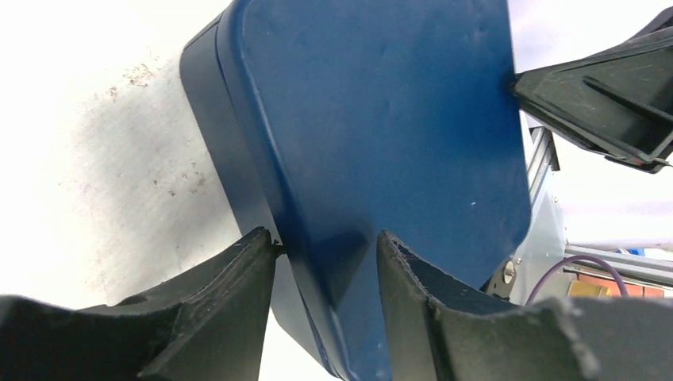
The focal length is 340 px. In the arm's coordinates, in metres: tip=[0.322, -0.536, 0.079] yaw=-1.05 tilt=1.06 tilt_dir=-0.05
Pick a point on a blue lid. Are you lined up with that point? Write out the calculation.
Blue lid: pixel (377, 109)
Spot straight below the gripper: (322, 233)
Error right in the picture: about 0.018 m
Error up in the picture: about 0.054 m
Picture right, in the arm's axes = (cos(yaw), sin(yaw)) = (cos(-1.05), sin(-1.05)) = (0.498, -0.867)
Picture up, in the arm's axes = (-sin(yaw), cos(yaw)) = (0.867, 0.498)
Move = error right * picture right + error up * picture up = 0.018 * (0.498, -0.867) + 0.054 * (0.867, 0.498) = (0.056, 0.011) m
Goal = tip + move = (0.322, -0.536) + (0.056, 0.011) = (0.378, -0.525) m
Distance to move = sqrt(0.056^2 + 0.011^2) = 0.057 m
Lined up (within 0.02 m)? 0.057 >= 0.02, so no
